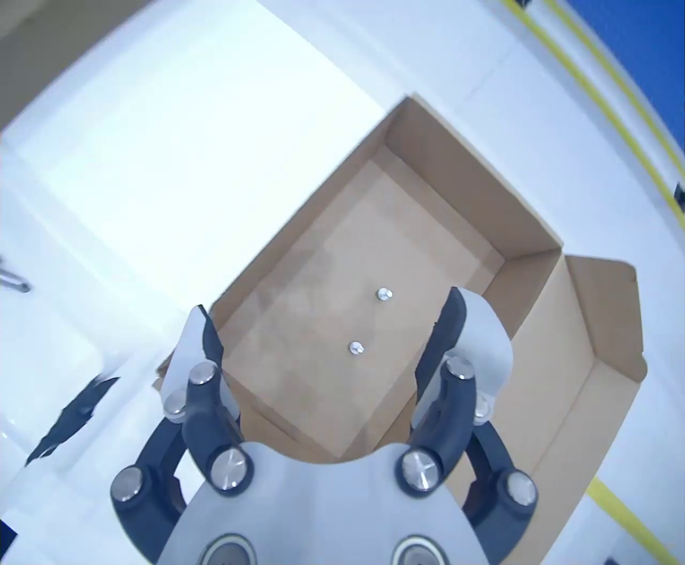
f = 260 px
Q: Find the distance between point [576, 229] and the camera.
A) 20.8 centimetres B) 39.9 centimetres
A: B) 39.9 centimetres
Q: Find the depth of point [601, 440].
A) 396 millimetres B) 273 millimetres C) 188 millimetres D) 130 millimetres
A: B) 273 millimetres
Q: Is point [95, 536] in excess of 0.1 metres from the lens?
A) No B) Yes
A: B) Yes
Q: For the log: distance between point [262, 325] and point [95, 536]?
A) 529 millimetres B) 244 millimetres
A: B) 244 millimetres
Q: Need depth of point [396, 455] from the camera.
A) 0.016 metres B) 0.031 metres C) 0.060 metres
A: C) 0.060 metres
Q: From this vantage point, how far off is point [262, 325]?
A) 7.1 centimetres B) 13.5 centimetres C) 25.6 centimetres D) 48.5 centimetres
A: C) 25.6 centimetres
